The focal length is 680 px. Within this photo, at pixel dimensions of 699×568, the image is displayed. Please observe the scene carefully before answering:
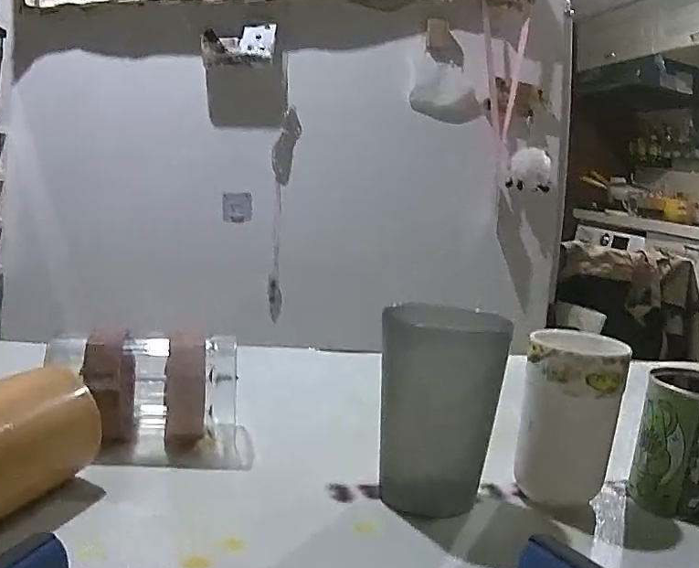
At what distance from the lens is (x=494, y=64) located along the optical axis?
1307mm

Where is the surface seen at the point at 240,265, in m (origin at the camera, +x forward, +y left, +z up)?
(1.308, 0.209, 0.037)

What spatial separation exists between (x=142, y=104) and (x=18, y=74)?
10.29 inches

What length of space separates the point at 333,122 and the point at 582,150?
8.554ft

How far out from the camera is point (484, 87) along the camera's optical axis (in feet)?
4.32

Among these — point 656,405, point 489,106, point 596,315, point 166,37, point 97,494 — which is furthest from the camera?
point 596,315

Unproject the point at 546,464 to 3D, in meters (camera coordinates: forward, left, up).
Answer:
(0.384, -0.119, -0.104)

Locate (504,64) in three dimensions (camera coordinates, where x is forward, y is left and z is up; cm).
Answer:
(130.8, -31.5, 44.7)

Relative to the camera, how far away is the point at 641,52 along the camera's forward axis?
2.86 metres

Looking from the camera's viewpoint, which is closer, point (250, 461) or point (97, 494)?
point (97, 494)

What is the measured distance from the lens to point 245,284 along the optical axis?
1314mm

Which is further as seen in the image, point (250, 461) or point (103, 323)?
point (103, 323)

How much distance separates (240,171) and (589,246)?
78.4cm

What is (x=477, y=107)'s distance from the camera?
132.1 cm

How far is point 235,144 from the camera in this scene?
50.08 inches

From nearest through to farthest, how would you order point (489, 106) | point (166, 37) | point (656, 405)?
point (656, 405) → point (166, 37) → point (489, 106)

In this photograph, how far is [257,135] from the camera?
50.26 inches

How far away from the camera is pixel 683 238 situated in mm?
2542

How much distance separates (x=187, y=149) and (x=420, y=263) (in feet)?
1.66

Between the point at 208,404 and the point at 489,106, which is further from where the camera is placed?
the point at 489,106

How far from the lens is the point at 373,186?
1.32m

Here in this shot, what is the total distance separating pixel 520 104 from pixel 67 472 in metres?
1.20

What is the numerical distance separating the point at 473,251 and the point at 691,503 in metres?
1.01
